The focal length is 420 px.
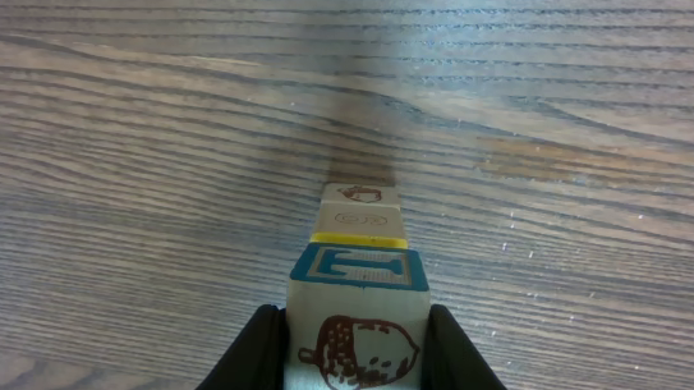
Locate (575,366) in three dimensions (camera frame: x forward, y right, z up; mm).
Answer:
(206, 112, -84)

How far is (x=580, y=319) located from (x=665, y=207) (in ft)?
0.206

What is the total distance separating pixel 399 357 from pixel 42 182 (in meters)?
0.192

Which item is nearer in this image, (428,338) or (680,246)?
(428,338)

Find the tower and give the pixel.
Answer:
[361, 241]

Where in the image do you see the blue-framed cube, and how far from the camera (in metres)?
[359,270], 0.094 metres

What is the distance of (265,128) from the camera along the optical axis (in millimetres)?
182

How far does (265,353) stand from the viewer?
2.91 inches

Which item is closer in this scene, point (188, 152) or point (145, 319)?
point (188, 152)

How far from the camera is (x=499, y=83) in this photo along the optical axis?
0.173m

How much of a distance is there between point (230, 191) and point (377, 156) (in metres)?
0.069

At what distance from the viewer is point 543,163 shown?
0.181m

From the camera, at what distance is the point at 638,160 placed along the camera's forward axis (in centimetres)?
17.9

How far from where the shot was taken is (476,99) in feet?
0.574

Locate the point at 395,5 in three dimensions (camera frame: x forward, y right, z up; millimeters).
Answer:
(167, 20, 77)

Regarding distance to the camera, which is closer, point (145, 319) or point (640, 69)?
point (640, 69)

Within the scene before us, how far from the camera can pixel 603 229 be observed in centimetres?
18.7

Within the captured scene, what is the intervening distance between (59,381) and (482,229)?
0.771ft

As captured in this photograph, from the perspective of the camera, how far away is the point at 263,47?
173mm

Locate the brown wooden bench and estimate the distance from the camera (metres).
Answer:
(123,145), 0.186 metres
